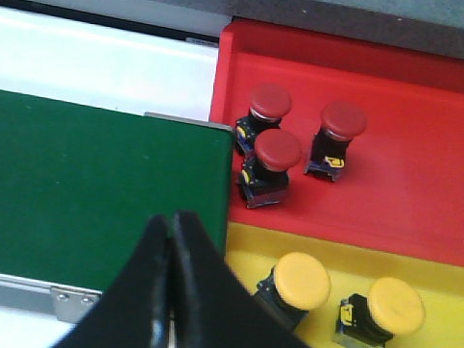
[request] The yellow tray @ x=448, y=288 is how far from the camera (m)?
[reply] Close to 0.391 m.
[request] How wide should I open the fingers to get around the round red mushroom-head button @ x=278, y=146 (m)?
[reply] Around 0.036 m, I'd say.
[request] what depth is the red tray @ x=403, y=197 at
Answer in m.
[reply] The depth is 0.449 m.
